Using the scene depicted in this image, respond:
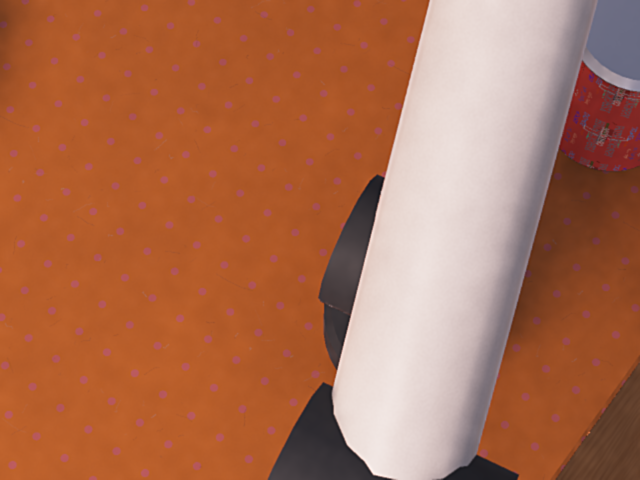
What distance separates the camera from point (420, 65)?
536 mm

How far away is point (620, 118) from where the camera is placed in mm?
859

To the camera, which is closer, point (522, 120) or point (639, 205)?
point (522, 120)

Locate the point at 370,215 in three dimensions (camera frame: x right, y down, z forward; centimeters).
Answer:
(2.4, -1.2, 77.8)

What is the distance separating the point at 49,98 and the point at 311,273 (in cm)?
18.2

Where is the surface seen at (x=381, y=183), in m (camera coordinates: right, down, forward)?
(0.030, -0.027, 0.794)

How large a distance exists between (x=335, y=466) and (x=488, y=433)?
0.344 m

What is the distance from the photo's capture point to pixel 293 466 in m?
0.542

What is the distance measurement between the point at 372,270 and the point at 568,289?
0.378 metres

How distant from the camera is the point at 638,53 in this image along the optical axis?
0.831 m

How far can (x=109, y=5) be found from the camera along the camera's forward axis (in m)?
0.962

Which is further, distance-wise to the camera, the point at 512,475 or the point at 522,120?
the point at 512,475

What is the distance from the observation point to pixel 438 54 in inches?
20.78

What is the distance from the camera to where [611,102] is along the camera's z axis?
2.776 feet

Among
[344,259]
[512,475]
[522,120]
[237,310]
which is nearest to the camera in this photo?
[522,120]

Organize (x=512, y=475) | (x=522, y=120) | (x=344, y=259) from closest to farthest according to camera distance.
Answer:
(x=522, y=120)
(x=512, y=475)
(x=344, y=259)

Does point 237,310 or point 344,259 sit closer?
point 344,259

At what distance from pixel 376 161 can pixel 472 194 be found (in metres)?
0.405

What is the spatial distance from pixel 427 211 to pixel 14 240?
43.2 centimetres

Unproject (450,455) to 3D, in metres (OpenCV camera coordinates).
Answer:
(0.043, 0.071, 0.544)

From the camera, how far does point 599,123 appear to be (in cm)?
87.2

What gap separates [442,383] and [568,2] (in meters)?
0.128

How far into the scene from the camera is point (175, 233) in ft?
2.994
